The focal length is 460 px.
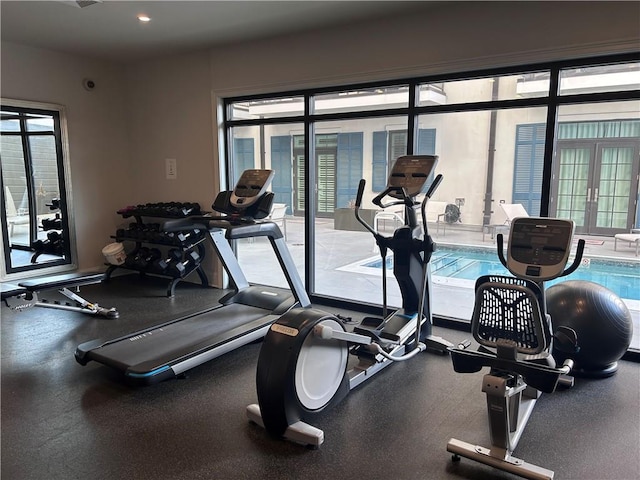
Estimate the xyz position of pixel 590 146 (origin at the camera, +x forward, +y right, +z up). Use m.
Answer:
(3.59, 2.10, 0.73)

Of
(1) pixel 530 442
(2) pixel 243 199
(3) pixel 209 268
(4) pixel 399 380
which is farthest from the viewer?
(3) pixel 209 268

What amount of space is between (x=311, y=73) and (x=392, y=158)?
1159 millimetres

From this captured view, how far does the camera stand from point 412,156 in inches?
133

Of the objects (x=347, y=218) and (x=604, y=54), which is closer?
(x=604, y=54)

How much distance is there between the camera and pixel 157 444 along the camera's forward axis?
2473mm

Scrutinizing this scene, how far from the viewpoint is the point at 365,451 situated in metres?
2.41

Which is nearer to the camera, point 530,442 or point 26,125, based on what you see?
point 530,442

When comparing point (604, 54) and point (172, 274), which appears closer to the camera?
point (604, 54)

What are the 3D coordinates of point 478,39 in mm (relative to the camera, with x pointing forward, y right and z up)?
(3715, 1272, 1609)

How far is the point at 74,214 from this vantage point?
5.93 m

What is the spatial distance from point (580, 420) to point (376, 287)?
8.39 ft

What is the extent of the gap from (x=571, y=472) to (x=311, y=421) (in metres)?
1.33

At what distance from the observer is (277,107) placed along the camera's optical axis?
5094 millimetres

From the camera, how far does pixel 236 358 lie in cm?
357

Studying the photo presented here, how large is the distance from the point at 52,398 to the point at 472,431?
258 centimetres

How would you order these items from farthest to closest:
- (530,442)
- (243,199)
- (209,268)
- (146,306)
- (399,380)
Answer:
1. (209,268)
2. (146,306)
3. (243,199)
4. (399,380)
5. (530,442)

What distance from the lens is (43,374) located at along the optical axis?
3.27 m

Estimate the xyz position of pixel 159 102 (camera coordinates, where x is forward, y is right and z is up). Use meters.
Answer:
(5.90, -2.05, 1.75)

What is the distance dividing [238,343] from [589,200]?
9.72 ft

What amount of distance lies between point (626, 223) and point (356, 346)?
2.32 meters

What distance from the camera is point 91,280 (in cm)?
428

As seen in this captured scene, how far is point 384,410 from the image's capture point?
281 cm
